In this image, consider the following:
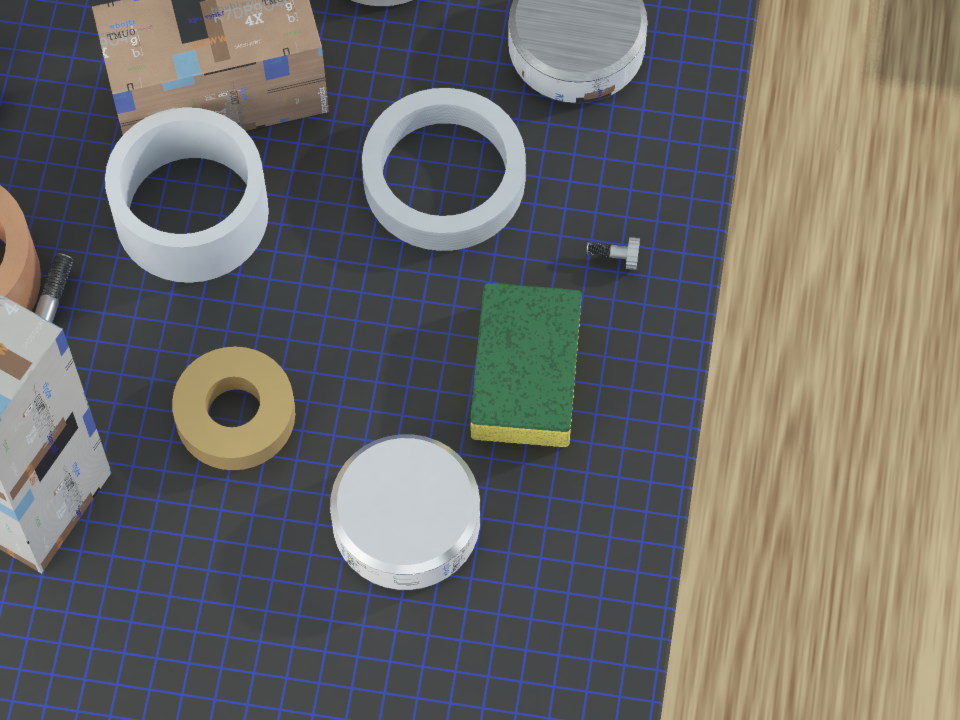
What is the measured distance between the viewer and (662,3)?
68.70 inches

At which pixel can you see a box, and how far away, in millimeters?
(213, 59), 1637 millimeters

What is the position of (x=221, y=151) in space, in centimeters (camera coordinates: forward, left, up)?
(168.4, 15.7, 12.6)

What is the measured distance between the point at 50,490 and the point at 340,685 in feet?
0.644

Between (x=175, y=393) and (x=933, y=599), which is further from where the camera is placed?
(x=933, y=599)

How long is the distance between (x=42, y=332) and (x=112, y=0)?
38.1cm

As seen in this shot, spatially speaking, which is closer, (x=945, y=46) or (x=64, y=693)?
(x=64, y=693)

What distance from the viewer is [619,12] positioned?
5.584 ft

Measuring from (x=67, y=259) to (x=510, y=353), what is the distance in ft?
0.894

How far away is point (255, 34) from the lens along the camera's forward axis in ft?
5.393

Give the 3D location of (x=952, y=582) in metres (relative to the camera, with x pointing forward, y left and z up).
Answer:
(2.349, -0.399, -0.188)

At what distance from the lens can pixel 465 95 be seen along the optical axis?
169.1 centimetres

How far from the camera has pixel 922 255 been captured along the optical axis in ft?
8.114

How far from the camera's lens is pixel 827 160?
2512mm

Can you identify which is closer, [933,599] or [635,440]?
[635,440]

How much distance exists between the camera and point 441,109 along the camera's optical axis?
1695 millimetres

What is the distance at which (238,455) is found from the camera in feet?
5.256

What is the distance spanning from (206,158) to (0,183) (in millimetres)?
126
